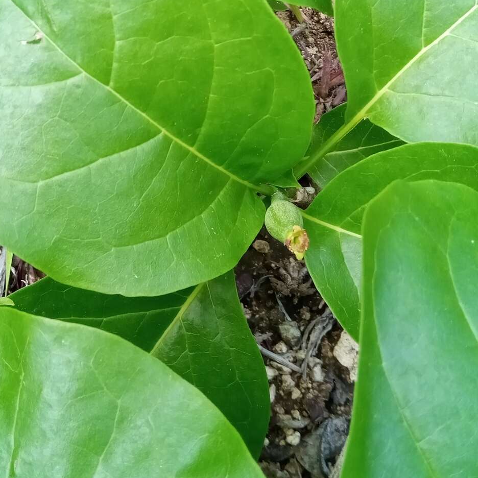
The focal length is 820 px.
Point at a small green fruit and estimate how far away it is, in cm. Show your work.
Position in the image: (286, 225)
Endpoints: (272, 196), (302, 258)
Size in pixels = √((302 − 272)² + (258 − 196)²) = 69 px
True size ≈ 2.5 cm
Distance = focal length × true size / size in pixels = 820 × 2.5 / 69 = 29.7 cm
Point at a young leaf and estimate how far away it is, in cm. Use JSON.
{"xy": [109, 99], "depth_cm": 26.0}
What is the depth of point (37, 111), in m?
0.255
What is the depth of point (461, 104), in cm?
29.7
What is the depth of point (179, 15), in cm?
24.9
